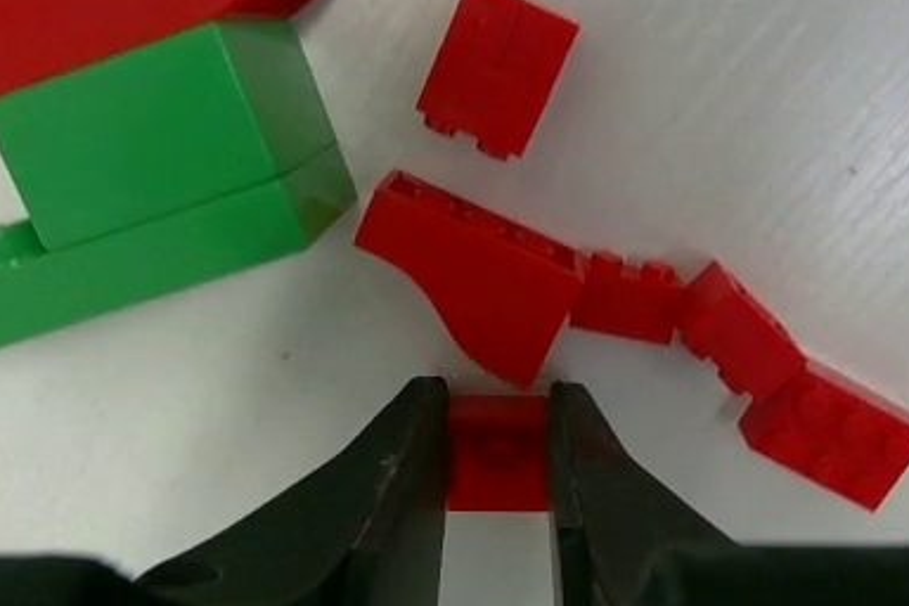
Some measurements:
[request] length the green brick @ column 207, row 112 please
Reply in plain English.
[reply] Roughly 4.0cm at its longest.
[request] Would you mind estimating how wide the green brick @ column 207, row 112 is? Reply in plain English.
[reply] It measures about 1.9cm.
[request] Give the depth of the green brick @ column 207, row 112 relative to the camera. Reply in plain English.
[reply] The camera is 10.8cm from the green brick @ column 207, row 112.
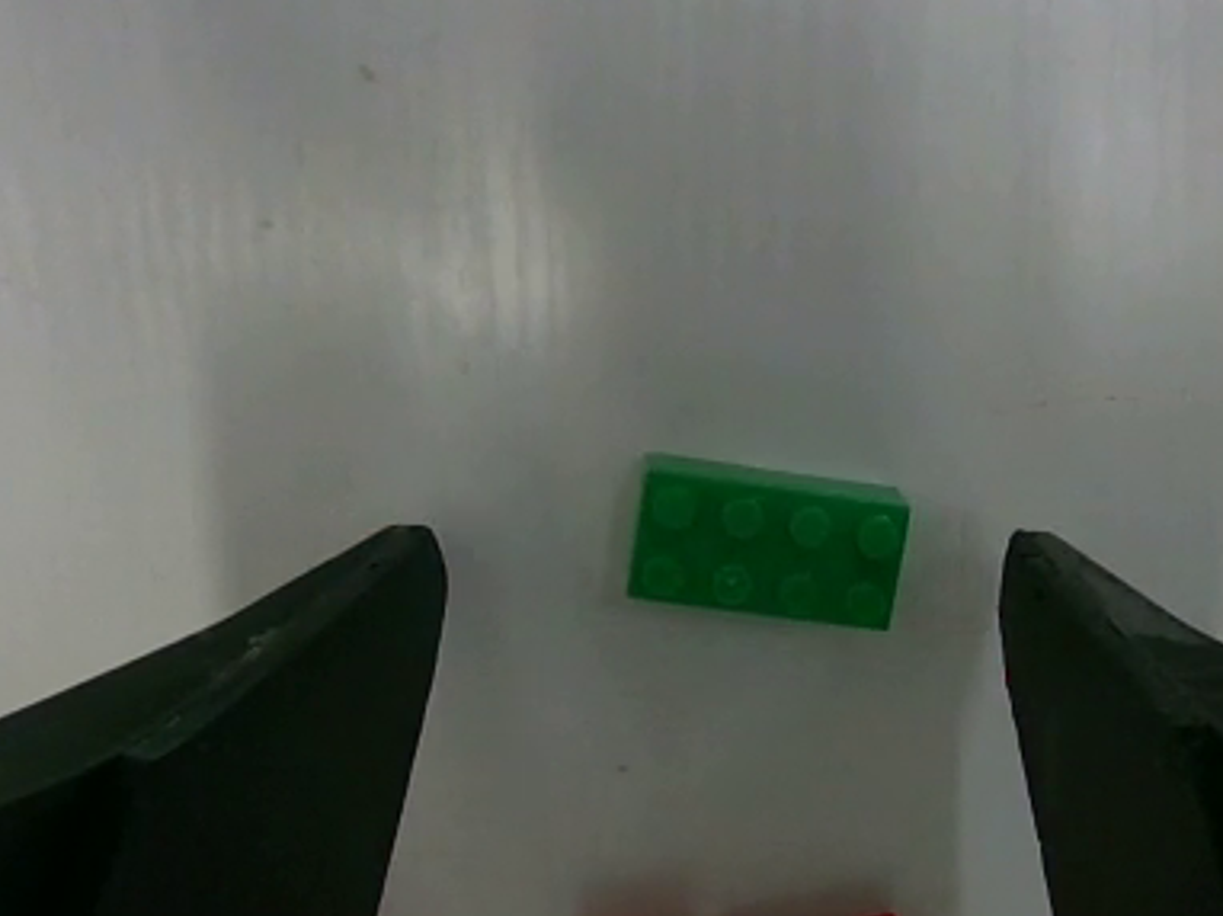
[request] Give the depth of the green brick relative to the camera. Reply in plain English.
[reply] The camera is 14.5cm from the green brick.
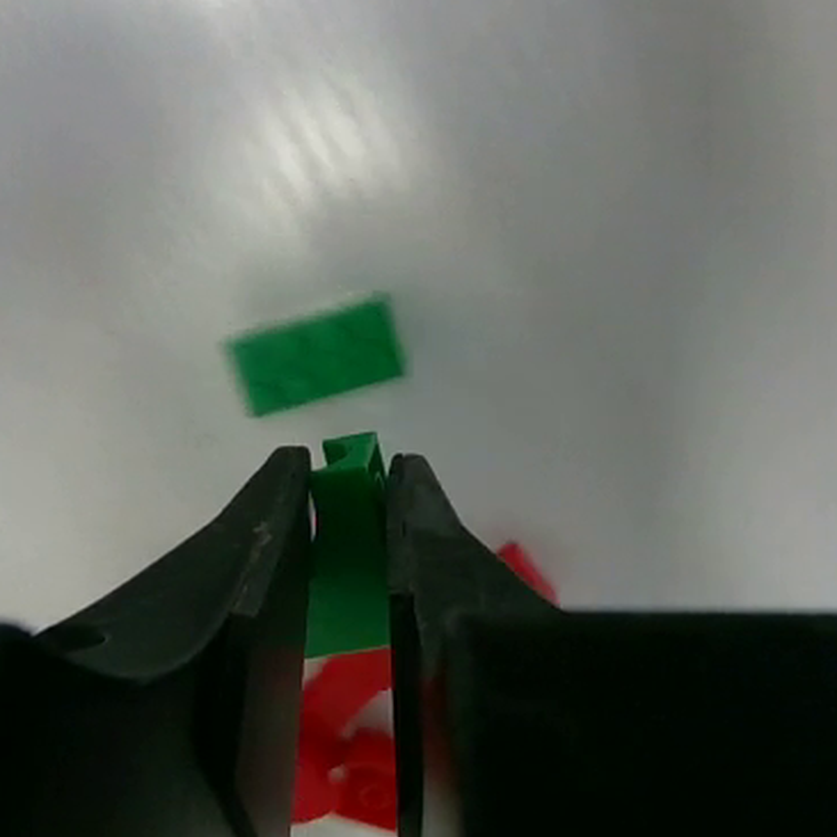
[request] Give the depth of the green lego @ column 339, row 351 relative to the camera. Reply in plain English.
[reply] The camera is 16.9cm from the green lego @ column 339, row 351.
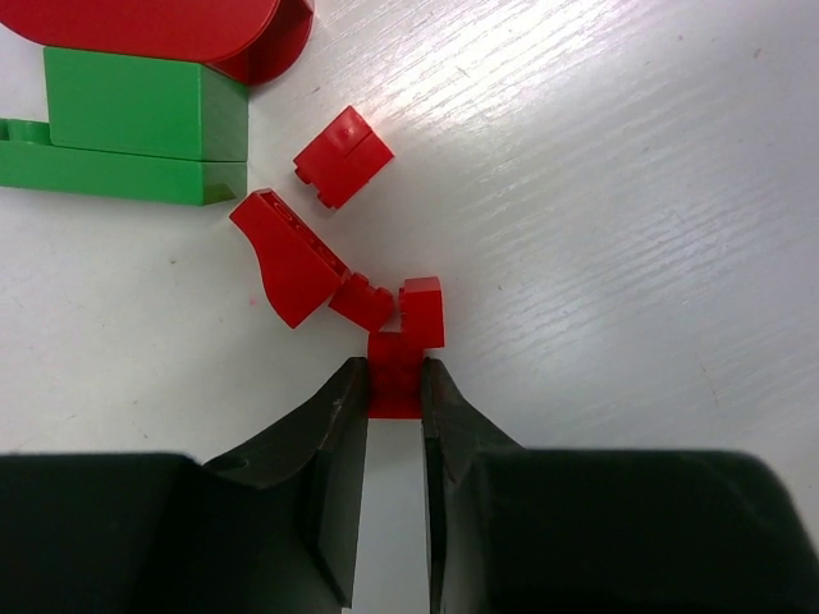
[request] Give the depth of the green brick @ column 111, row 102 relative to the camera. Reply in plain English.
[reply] The camera is 10.1cm from the green brick @ column 111, row 102.
